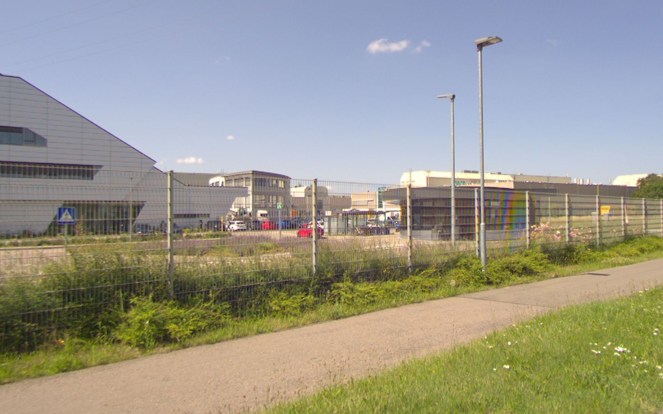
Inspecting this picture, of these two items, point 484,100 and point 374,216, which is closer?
point 374,216

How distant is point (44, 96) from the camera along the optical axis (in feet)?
193

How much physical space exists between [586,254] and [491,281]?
5.70m

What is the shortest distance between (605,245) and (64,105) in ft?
207

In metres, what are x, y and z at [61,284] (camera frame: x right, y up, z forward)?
(-3.20, -0.88, 5.65)

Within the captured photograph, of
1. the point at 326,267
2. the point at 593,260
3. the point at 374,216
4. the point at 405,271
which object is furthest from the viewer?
the point at 593,260

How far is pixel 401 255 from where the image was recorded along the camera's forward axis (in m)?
10.0

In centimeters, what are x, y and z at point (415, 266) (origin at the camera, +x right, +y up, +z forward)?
(177, -121, 983)

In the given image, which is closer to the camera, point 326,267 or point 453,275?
point 326,267

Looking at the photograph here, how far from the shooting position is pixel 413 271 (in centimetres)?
964

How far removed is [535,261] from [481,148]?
11.3ft

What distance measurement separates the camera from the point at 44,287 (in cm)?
579

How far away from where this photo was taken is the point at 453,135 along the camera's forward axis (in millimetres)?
14600

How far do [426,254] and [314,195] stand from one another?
434 centimetres

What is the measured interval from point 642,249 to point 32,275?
61.0 feet

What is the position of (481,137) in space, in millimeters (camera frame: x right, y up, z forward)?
(3295, 1467, 10168)

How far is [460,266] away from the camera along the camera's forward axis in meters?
10.3

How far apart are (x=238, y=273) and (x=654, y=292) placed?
6844mm

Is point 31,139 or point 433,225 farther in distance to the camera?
point 31,139

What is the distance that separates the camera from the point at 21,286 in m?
5.41

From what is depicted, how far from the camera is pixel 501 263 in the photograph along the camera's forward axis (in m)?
11.0

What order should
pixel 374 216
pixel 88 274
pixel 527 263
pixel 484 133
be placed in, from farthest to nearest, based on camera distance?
1. pixel 527 263
2. pixel 484 133
3. pixel 374 216
4. pixel 88 274

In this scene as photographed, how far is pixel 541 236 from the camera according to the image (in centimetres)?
1362
